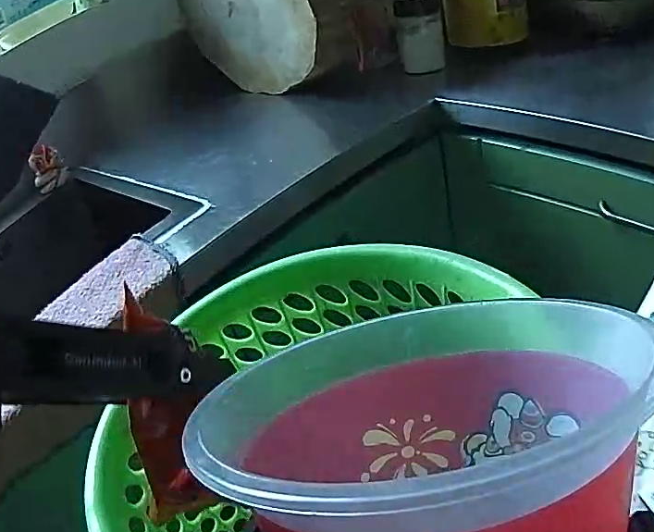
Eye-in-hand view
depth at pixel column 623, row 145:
19.9 in
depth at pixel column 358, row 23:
25.6 in
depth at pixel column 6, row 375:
5.1 in
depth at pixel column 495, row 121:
24.2 in
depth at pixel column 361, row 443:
5.1 in
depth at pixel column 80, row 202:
31.2 in
